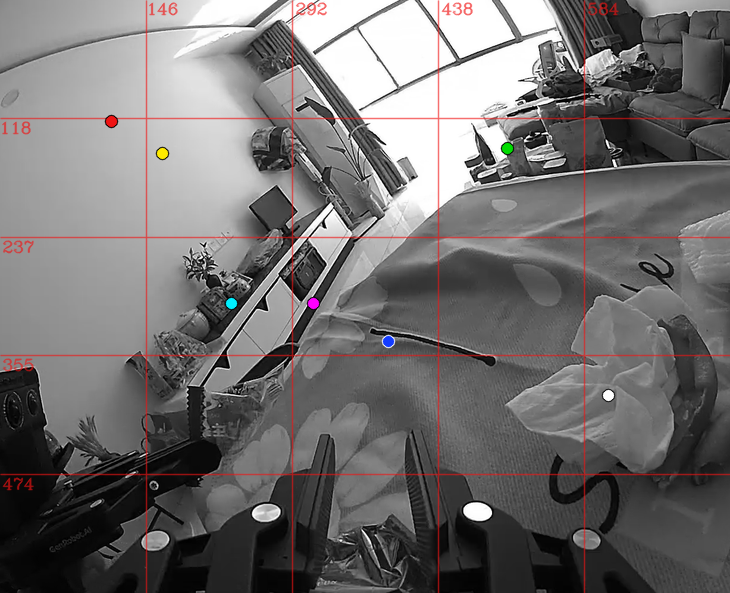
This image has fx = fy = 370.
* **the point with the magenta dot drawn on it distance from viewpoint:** 2.15 metres.
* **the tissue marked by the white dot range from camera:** 0.09 metres.
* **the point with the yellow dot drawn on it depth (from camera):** 1.88 metres.
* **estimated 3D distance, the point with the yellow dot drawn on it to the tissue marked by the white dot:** 2.41 metres.
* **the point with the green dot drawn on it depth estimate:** 0.97 metres.
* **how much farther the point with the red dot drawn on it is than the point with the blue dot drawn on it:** 1.36 metres.
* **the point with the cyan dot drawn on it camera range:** 1.81 metres.
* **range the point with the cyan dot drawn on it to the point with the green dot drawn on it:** 1.46 metres.
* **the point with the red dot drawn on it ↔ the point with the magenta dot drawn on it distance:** 1.72 metres.
